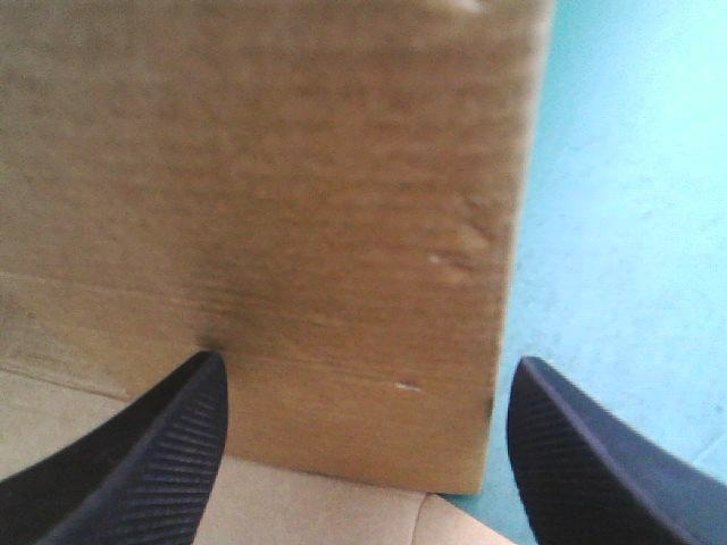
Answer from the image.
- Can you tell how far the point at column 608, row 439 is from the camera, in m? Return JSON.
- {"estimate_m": 0.09}
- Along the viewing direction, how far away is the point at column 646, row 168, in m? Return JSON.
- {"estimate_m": 0.23}
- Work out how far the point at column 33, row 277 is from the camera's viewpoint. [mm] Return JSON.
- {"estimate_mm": 115}
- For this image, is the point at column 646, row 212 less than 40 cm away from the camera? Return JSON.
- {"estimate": true}
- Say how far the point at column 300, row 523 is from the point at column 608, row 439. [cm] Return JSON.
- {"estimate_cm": 12}
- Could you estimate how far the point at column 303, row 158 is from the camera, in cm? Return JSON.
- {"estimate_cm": 7}
